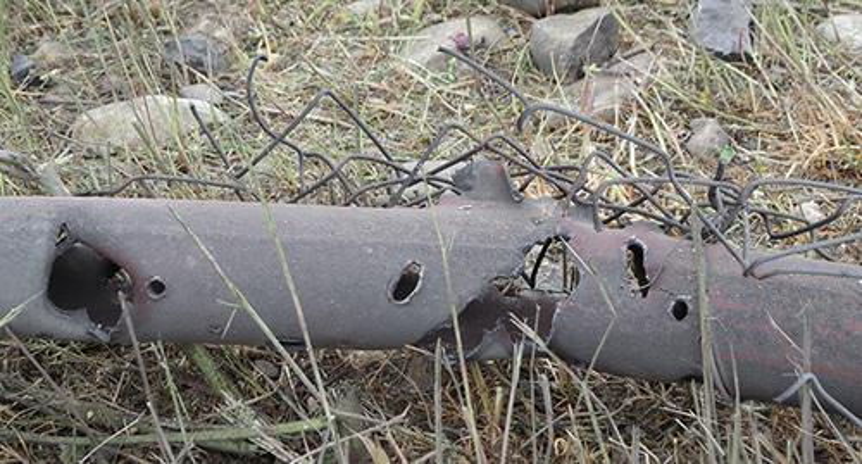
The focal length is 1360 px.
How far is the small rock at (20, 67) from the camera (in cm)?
343.2
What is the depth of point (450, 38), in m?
3.484
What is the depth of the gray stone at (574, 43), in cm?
332.6
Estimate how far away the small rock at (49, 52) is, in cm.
350.4
